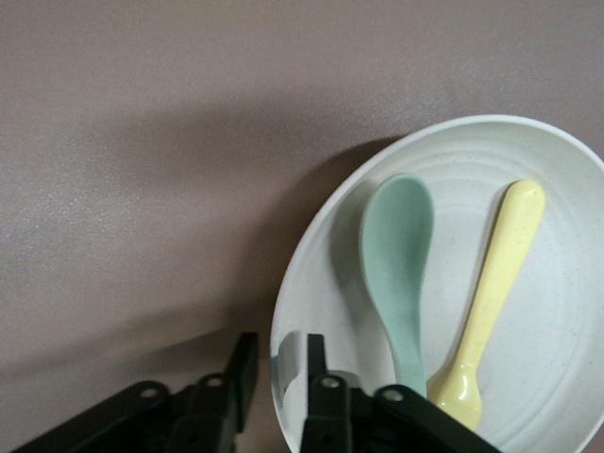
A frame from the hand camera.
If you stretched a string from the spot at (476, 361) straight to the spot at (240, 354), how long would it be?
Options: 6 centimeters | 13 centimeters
13 centimeters
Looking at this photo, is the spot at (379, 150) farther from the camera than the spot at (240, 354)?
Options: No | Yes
Yes
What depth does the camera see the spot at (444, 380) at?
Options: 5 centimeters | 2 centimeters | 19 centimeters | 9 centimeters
19 centimeters
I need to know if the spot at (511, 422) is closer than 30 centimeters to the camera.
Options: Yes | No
Yes
